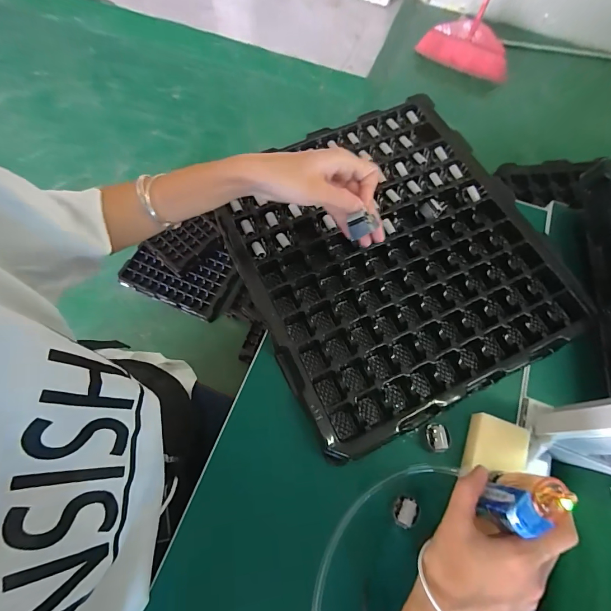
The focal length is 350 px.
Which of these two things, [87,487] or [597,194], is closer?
[87,487]

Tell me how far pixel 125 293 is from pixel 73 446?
1.094 metres

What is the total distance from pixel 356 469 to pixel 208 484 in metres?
0.167

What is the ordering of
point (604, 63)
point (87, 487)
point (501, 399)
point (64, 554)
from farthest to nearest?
point (604, 63)
point (501, 399)
point (87, 487)
point (64, 554)

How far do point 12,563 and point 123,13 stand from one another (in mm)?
2522

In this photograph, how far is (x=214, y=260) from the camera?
1.267m

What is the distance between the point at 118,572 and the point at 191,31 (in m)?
2.336

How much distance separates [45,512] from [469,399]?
15.20 inches

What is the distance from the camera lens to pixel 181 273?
1.243 m

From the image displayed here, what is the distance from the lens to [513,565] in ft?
0.853

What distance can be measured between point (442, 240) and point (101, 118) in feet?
5.666

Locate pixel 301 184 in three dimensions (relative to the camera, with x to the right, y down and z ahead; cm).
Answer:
(-0.3, -11.0, 32.3)

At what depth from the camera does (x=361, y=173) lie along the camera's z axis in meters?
0.333

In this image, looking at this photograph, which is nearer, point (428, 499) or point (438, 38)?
point (428, 499)

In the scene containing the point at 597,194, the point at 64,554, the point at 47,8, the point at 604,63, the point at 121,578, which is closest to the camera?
the point at 64,554

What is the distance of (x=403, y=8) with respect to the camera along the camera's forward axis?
1.854 metres

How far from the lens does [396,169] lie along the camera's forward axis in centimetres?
48.9

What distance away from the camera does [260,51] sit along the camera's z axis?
1.751 m

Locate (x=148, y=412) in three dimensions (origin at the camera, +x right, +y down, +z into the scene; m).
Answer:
(-0.137, 0.093, 0.310)

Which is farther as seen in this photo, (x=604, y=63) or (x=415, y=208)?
(x=604, y=63)

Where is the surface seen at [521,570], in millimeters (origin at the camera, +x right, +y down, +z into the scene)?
(157, 194, 258)

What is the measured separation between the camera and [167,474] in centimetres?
38.2

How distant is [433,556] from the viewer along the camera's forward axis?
28.4 centimetres
